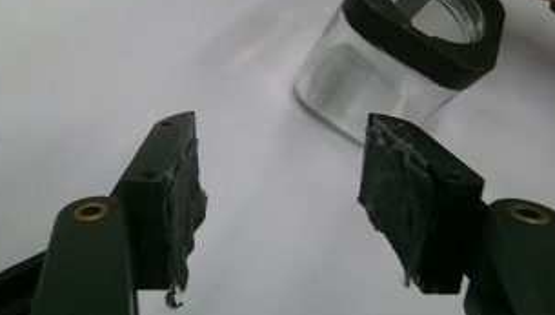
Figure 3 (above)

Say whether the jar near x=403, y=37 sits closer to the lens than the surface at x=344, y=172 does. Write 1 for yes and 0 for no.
1
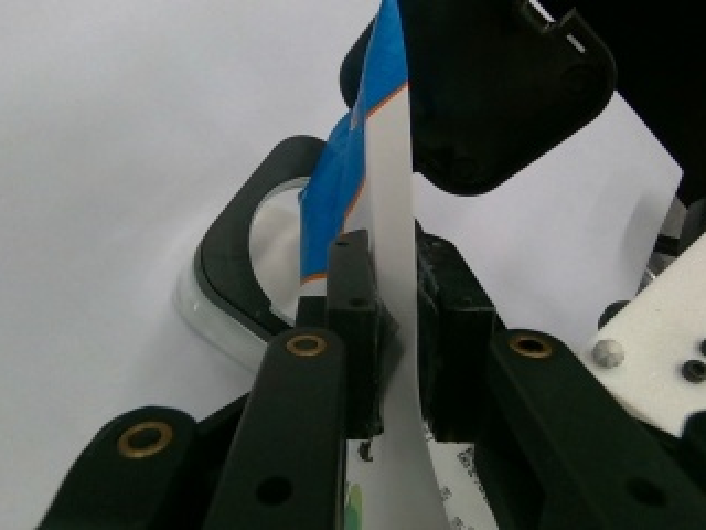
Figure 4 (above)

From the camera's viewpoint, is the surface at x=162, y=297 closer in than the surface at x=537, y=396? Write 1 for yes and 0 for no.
0
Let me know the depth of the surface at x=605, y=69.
Approx. 5.8 inches.
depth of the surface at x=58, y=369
Approx. 7.7 inches.
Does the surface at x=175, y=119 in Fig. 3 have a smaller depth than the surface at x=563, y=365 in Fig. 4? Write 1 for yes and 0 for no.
0
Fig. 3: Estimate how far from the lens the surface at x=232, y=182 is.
Approx. 8.0 inches.
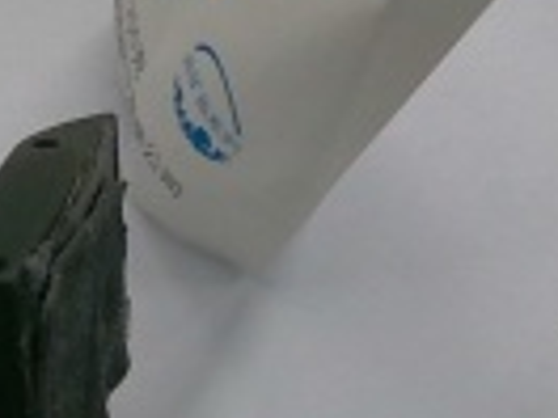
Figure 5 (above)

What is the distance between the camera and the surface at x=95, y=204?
Approx. 3.6 inches.
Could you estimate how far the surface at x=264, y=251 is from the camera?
Approx. 6.2 inches.
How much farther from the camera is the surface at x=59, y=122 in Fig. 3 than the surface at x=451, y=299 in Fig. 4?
3.9 inches.
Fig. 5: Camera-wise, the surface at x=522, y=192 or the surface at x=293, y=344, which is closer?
The surface at x=293, y=344.
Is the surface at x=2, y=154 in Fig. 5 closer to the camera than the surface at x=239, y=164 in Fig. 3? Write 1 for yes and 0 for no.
1
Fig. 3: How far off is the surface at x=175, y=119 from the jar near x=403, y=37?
Approx. 4.7 inches.
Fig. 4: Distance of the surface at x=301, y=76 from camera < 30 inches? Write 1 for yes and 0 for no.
1
